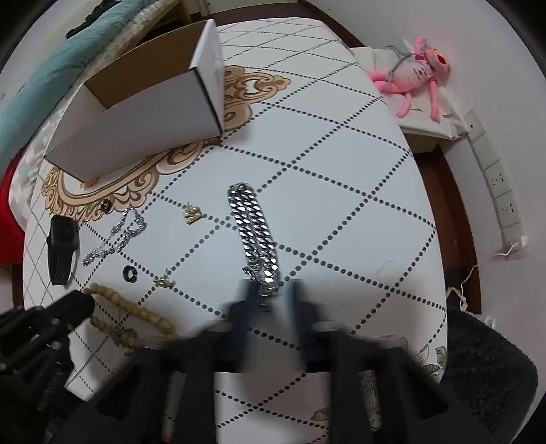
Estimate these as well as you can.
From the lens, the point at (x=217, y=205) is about 14.2 centimeters away.
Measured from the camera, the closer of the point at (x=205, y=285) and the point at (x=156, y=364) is the point at (x=156, y=364).
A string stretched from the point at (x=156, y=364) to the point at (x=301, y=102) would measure 20.2 centimeters.
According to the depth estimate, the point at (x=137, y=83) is 16.3 centimeters from the camera.
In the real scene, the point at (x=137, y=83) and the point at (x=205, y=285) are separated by 24.2 centimeters, point to point.
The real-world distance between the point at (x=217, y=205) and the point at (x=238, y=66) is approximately 17.1 centimeters.
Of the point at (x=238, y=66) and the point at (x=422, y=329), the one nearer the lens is the point at (x=422, y=329).
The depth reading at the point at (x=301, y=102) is 15.9 centimeters.
